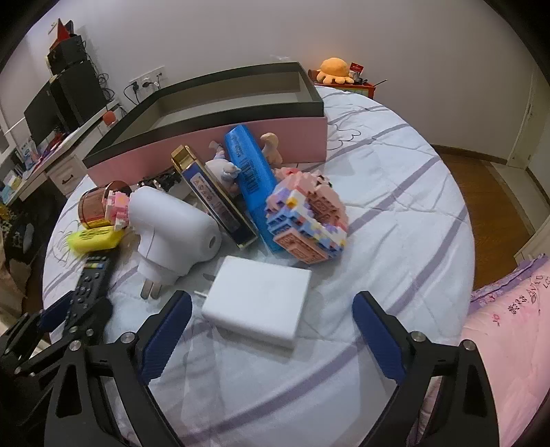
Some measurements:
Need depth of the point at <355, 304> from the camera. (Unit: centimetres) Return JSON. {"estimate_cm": 10.4}
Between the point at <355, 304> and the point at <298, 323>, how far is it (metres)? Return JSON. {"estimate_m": 0.035}
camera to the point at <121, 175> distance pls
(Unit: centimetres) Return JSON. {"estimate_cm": 19.5}
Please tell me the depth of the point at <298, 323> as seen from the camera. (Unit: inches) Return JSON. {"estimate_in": 3.6}
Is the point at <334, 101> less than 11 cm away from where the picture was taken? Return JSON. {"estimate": false}
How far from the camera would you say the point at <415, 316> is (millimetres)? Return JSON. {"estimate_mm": 98}
